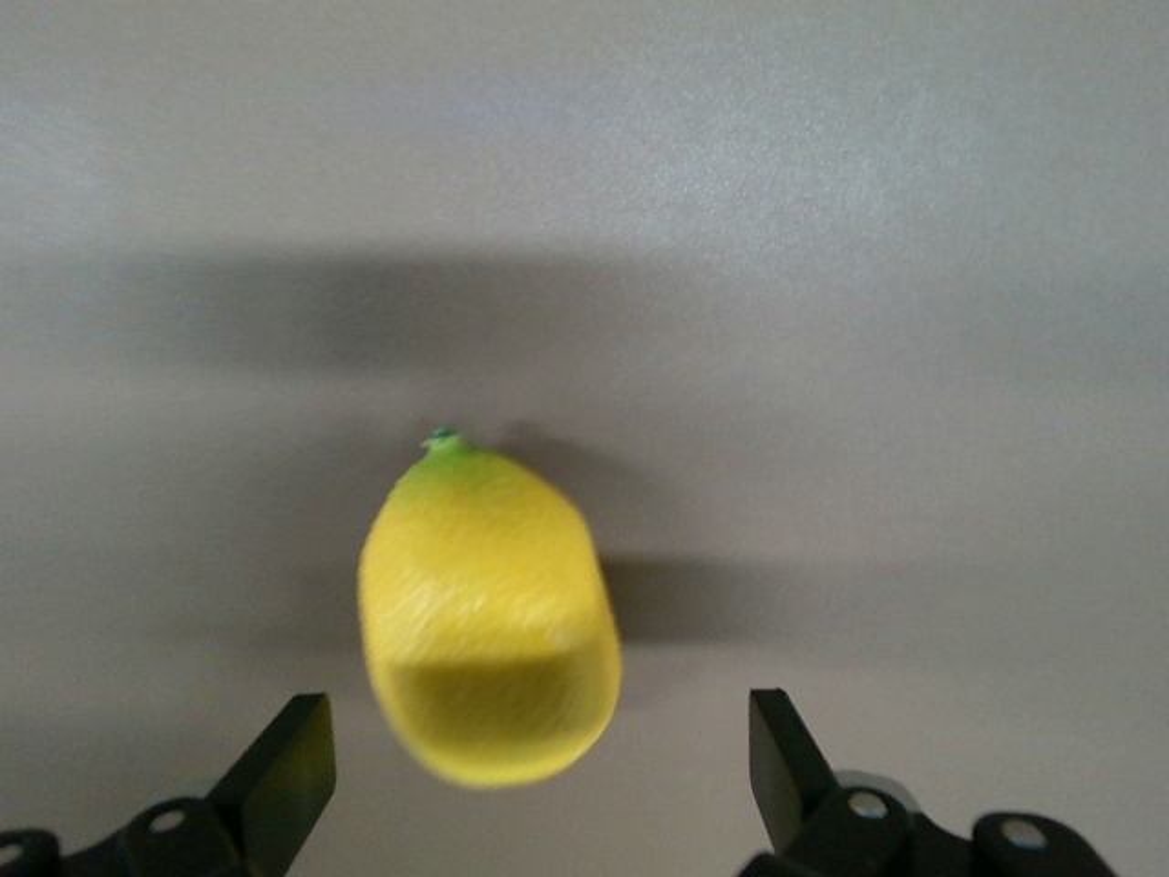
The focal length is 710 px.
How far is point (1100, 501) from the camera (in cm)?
20.1
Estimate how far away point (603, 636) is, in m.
0.171
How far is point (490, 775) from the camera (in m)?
0.165
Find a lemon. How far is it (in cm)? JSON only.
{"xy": [488, 631], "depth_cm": 15.4}
